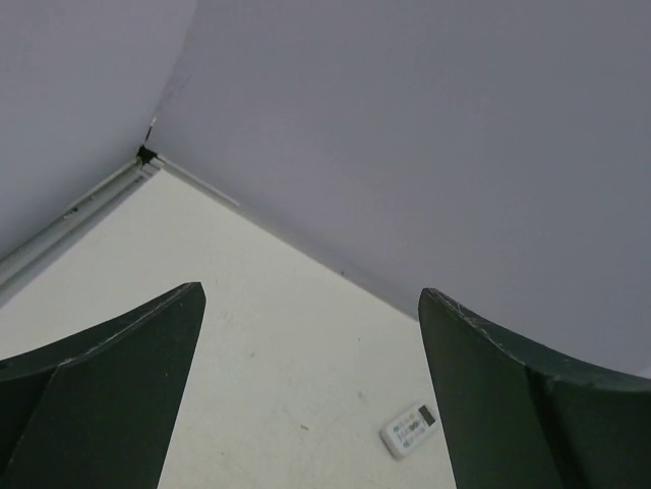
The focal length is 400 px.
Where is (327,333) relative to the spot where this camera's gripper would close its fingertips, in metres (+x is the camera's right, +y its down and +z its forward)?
(0.011, 0.128, 0.542)

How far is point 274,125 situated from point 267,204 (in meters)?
0.167

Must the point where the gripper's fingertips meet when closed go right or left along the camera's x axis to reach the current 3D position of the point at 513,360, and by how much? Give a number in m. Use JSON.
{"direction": "right", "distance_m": 0.044}

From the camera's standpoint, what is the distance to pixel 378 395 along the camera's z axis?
657 mm

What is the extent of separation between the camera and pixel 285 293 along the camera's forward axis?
0.702 meters

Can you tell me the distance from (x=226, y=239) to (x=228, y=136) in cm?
19.1

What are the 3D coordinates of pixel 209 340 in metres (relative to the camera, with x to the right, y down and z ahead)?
(-0.159, 0.127, 0.554)

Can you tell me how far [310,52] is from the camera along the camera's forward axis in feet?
2.029

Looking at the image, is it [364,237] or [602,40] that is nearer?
[602,40]

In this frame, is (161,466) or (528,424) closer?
(528,424)

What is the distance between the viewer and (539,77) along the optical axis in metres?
0.578

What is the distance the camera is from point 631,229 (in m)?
0.695

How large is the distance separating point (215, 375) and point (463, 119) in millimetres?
534

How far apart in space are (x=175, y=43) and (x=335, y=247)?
0.464 metres

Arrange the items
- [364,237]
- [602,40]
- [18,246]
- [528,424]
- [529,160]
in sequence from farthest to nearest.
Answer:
[364,237] > [529,160] > [602,40] > [18,246] > [528,424]

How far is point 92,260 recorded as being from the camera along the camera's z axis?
0.538 metres

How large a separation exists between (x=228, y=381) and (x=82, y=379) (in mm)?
480

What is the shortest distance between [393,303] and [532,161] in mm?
388

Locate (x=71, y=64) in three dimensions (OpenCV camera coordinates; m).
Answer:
(-0.264, -0.193, 0.415)

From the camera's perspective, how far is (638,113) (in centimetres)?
58.2

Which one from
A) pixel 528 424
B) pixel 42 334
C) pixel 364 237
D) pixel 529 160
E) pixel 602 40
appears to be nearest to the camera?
pixel 528 424

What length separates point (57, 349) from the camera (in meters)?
0.085

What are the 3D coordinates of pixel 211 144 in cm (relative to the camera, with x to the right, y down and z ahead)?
(-21.1, -19.6, 74.8)

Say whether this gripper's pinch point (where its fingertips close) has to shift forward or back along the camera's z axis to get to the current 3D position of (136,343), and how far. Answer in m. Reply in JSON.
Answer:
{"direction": "back", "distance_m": 0.051}

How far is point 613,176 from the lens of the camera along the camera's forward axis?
0.645 metres

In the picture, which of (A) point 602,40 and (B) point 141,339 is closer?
(B) point 141,339

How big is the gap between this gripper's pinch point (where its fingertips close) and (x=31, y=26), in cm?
36.9
